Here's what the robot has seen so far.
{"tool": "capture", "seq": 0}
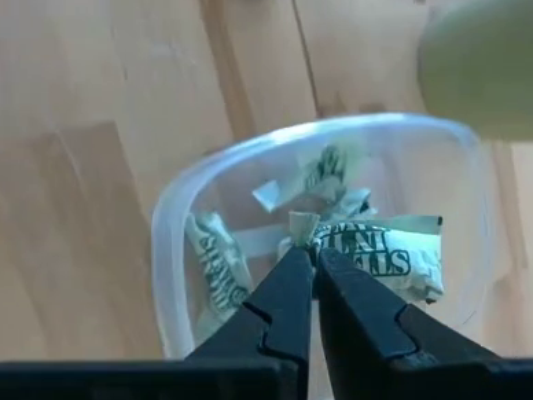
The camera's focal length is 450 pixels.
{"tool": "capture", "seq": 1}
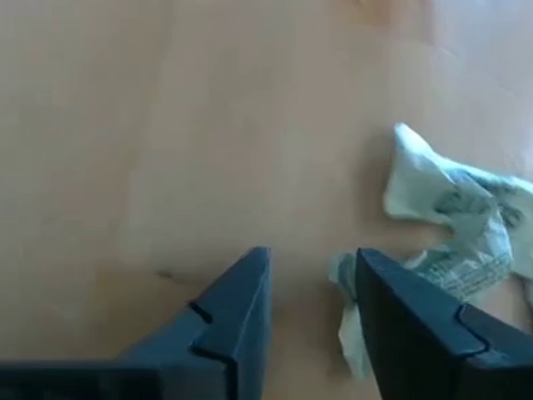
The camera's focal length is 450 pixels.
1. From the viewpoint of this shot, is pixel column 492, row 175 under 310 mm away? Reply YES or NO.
YES
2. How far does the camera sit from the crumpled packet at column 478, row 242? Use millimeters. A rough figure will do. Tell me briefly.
The crumpled packet at column 478, row 242 sits about 123 mm away.
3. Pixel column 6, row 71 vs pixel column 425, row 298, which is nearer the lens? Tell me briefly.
Pixel column 425, row 298 is closest.
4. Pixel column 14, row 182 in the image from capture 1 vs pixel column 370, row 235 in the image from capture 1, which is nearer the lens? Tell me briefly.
I'd say pixel column 14, row 182 in the image from capture 1.
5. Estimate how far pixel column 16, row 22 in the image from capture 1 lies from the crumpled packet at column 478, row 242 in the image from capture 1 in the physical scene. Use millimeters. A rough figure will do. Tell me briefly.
Somewhere around 133 mm.
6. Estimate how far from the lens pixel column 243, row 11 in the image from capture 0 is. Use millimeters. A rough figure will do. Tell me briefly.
Pixel column 243, row 11 in the image from capture 0 sits about 181 mm away.
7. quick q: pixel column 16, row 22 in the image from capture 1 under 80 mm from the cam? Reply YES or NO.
NO
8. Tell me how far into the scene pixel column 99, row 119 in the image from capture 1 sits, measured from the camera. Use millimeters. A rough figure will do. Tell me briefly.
Approximately 110 mm.
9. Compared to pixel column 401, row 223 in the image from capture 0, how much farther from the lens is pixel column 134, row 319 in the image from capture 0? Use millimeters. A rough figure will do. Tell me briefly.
Estimated 44 mm.
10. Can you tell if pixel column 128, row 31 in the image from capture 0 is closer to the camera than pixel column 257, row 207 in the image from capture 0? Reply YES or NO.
YES
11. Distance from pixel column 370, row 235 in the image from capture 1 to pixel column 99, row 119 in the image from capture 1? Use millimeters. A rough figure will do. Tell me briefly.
Roughly 76 mm.
